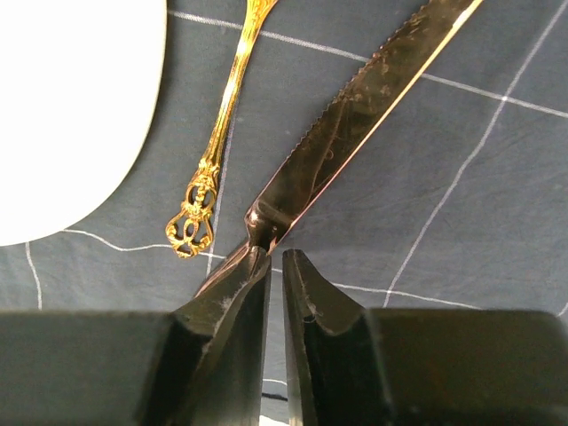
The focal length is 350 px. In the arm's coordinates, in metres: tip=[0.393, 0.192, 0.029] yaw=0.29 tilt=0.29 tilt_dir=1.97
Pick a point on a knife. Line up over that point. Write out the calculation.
Knife: pixel (377, 88)
Going straight down, the gripper lands at: (276, 242)
Gap right in the picture ≈ 0.033 m
Gap up in the picture ≈ 0.068 m
Picture right, in the arm's axes = (cos(yaw), sin(yaw)) = (cos(0.29), sin(0.29)) = (0.958, 0.286)
Picture up, in the arm's axes = (-sin(yaw), cos(yaw)) = (-0.286, 0.958)
Move = gap right * picture right + gap up * picture up = 0.033 * (0.958, 0.286) + 0.068 * (-0.286, 0.958) = (0.012, 0.075) m
Goal = tip + move = (0.393, 0.192) + (0.012, 0.075) = (0.405, 0.267) m
Length of the move = sqrt(0.012^2 + 0.075^2) = 0.076 m
Lined up before moving (within 0.02 m)? 0.076 >= 0.02, so no
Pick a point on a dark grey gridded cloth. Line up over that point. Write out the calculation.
Dark grey gridded cloth: pixel (445, 213)
Going straight down, the gripper lands at: (276, 242)
Gap right in the picture ≈ 0.070 m
Gap up in the picture ≈ 0.018 m
Picture right, in the arm's axes = (cos(yaw), sin(yaw)) = (cos(0.29), sin(0.29)) = (0.958, 0.286)
Picture up, in the arm's axes = (-sin(yaw), cos(yaw)) = (-0.286, 0.958)
Move = gap right * picture right + gap up * picture up = 0.070 * (0.958, 0.286) + 0.018 * (-0.286, 0.958) = (0.062, 0.037) m
Goal = tip + move = (0.393, 0.192) + (0.062, 0.037) = (0.455, 0.229) m
Length of the move = sqrt(0.062^2 + 0.037^2) = 0.072 m
Lined up before moving (within 0.02 m)? 0.072 >= 0.02, so no
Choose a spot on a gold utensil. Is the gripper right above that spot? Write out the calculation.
Gold utensil: pixel (200, 200)
Going straight down, the gripper lands at: (276, 242)
Gap right in the picture ≈ -0.032 m
Gap up in the picture ≈ 0.022 m
Picture right, in the arm's axes = (cos(yaw), sin(yaw)) = (cos(0.29), sin(0.29)) = (0.958, 0.286)
Picture up, in the arm's axes = (-sin(yaw), cos(yaw)) = (-0.286, 0.958)
Move = gap right * picture right + gap up * picture up = -0.032 * (0.958, 0.286) + 0.022 * (-0.286, 0.958) = (-0.037, 0.012) m
Goal = tip + move = (0.393, 0.192) + (-0.037, 0.012) = (0.356, 0.204) m
Length of the move = sqrt((-0.037)^2 + 0.012^2) = 0.039 m
Lined up (within 0.02 m)? 0.039 >= 0.02, so no
